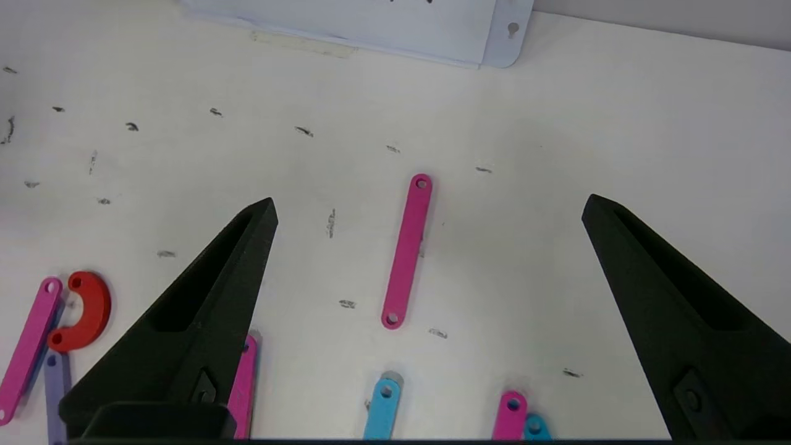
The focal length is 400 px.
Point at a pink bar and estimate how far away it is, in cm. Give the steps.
Pixel: (418, 196)
Opposite edges: (390, 329), (424, 174)
Size in the image = √((424 - 390)² + (329 - 174)²) = 159 px
True size ≈ 12.9 cm
Distance = focal length × true size / size in the image = 400 × 12.9 / 159 = 32.5 cm
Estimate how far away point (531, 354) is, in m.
0.308
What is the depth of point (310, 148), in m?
0.357
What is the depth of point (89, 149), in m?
0.383
